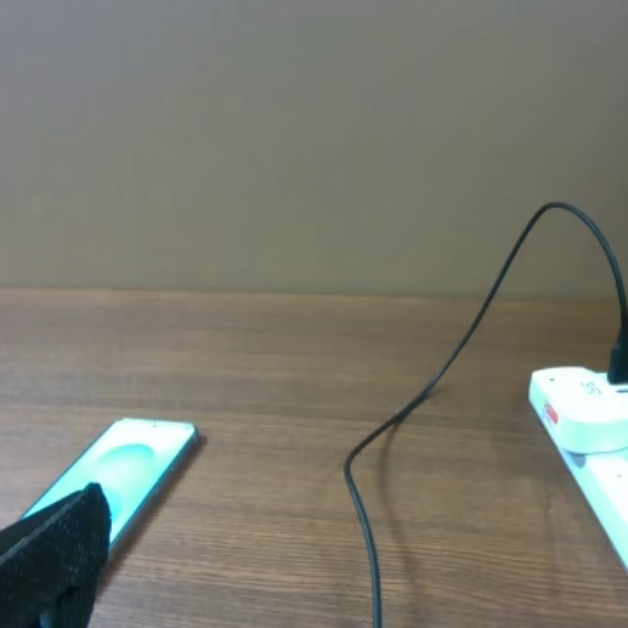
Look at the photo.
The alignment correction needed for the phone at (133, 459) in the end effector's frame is 0.170 m to the left and 0.178 m down.
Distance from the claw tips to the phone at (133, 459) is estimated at 0.338 m.
